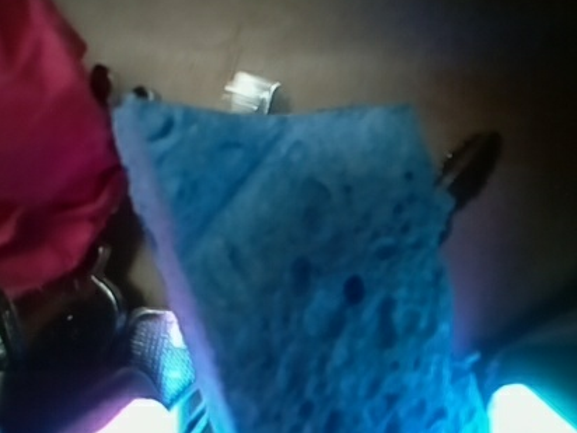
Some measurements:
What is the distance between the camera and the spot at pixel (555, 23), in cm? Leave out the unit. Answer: 7.8
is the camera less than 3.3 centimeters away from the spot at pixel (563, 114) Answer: no
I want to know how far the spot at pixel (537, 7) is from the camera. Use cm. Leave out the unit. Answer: 7.8
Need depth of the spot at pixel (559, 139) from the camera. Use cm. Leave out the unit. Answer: 7.7
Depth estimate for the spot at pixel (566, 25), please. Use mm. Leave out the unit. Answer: 78
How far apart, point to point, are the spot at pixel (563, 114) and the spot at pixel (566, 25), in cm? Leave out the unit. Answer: 1.6
